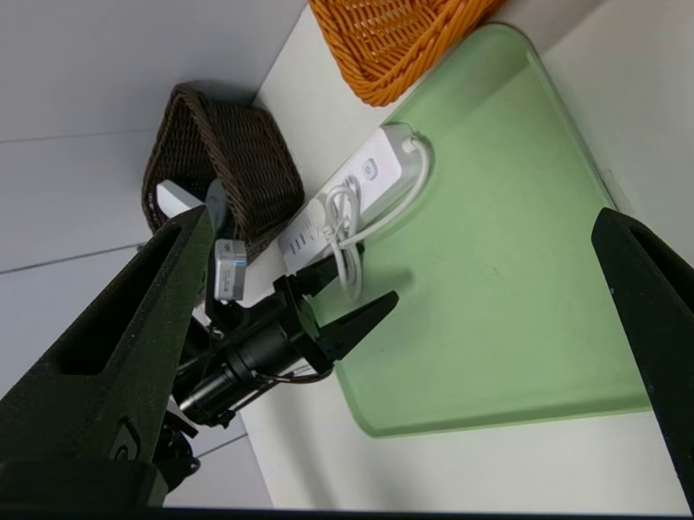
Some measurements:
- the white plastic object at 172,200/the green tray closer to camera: the green tray
